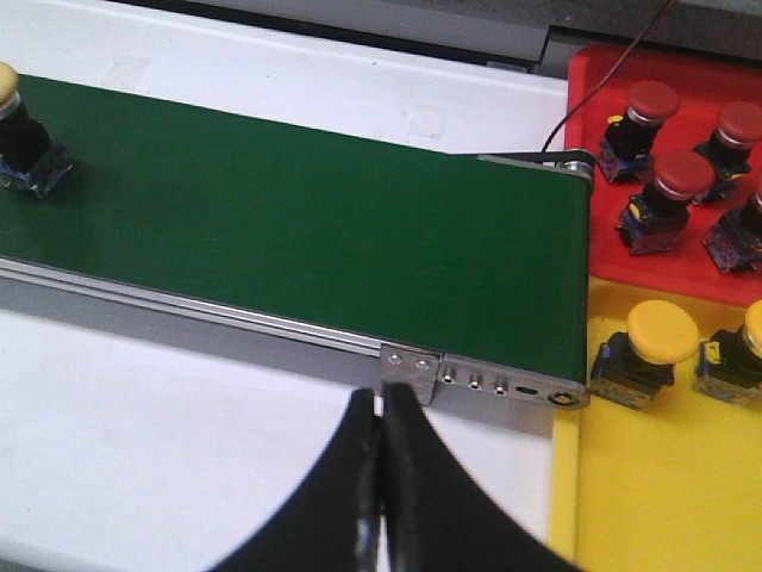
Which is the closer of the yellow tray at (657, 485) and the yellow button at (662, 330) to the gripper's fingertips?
yellow button
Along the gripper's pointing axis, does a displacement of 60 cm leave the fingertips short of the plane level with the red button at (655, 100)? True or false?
false
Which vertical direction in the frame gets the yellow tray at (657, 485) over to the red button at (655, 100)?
up
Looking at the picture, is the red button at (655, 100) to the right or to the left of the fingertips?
right
